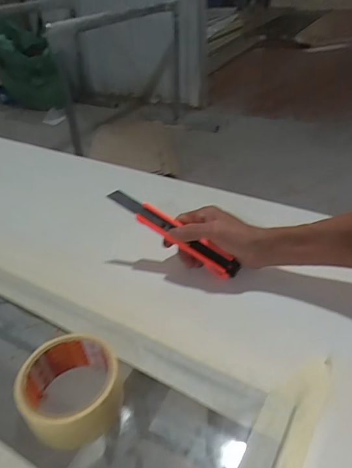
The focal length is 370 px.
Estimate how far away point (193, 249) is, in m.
0.47
